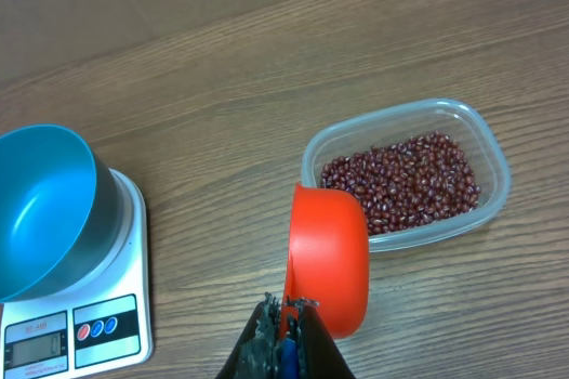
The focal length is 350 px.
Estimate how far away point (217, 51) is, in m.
0.479
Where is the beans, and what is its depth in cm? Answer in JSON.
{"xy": [407, 178], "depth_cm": 30.9}
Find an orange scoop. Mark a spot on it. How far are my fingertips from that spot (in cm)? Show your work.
Where the fingertips would meet: at (294, 322), depth ≈ 9.5 cm
Orange scoop: at (329, 260), depth ≈ 11.8 cm
Ahead = object depth - fingertip depth = 11.8 - 9.5 = 2.3 cm
Right of the fingertips ≈ 1.1 cm
Down from the fingertips ≈ -1.2 cm
Total distance = √(ahead² + right² + down²) = √(2.3² + 1.1² + (-1.2)²) = 2.8 cm
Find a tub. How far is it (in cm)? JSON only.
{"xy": [494, 162], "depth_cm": 27.7}
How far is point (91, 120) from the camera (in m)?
0.469
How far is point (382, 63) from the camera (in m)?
0.423
